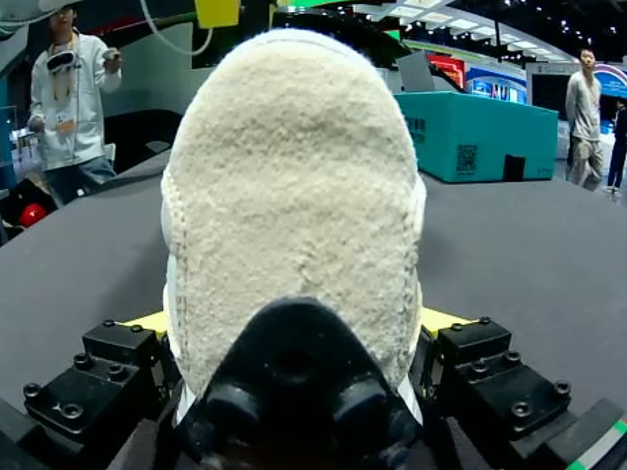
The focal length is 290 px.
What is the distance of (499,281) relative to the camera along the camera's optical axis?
0.177m

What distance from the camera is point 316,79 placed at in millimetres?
65

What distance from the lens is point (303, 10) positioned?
2.017 metres

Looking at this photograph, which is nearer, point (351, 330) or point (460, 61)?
point (351, 330)

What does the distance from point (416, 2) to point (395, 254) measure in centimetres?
768.1

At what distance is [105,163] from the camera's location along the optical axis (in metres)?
1.211

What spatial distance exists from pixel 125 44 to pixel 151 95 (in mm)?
677

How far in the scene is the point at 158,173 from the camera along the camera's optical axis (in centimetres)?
52.4

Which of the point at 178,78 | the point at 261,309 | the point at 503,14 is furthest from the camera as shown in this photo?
the point at 503,14

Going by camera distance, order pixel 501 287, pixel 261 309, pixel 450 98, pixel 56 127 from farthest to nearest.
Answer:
pixel 56 127
pixel 450 98
pixel 501 287
pixel 261 309

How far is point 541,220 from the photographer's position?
269mm

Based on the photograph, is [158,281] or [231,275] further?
[158,281]

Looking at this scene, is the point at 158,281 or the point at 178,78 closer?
the point at 158,281

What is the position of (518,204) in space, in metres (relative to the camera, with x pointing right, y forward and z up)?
(0.282, 0.320, 0.034)

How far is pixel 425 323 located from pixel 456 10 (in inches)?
318.05

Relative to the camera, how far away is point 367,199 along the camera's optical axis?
0.222 ft

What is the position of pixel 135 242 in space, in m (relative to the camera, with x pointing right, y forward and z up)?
(-0.171, 0.240, -0.011)

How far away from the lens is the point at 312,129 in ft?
0.215

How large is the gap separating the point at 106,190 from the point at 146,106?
7.933ft

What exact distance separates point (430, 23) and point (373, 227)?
25.197ft

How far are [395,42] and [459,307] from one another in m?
2.844

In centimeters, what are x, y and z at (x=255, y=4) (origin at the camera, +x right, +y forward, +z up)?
(-4.4, 17.4, 18.5)

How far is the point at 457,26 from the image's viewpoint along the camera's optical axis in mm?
5068
